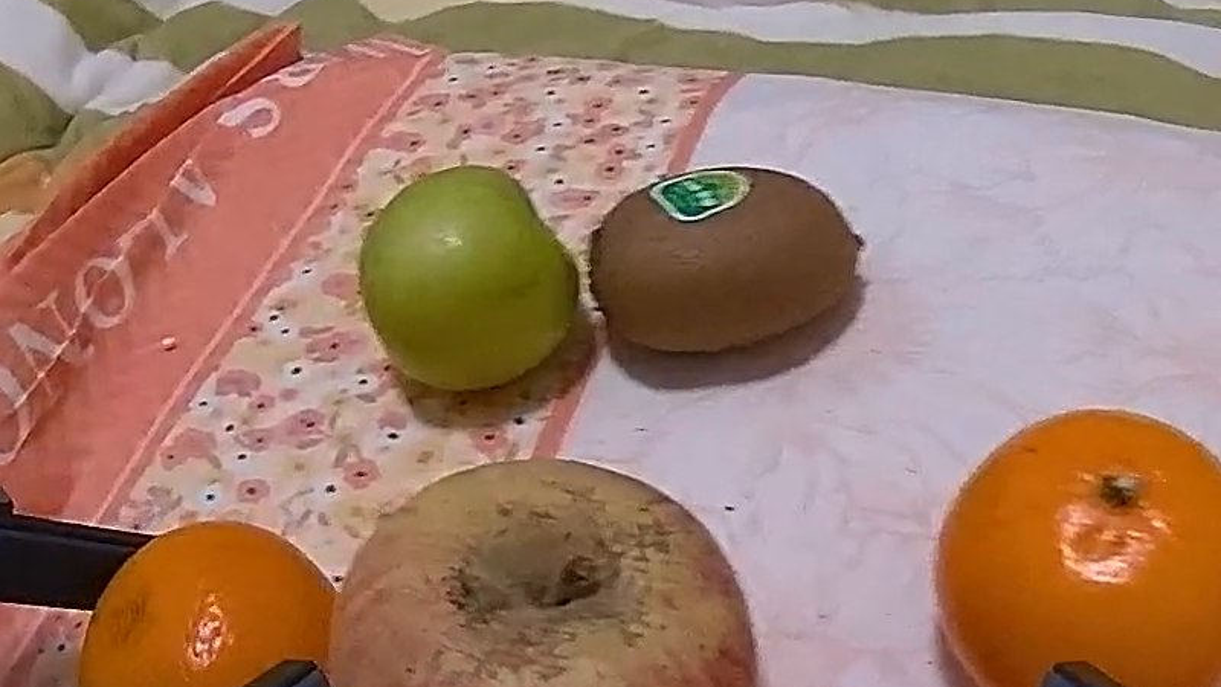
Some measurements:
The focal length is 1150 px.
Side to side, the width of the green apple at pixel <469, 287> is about 5 cm.
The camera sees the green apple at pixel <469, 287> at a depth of 25 cm.
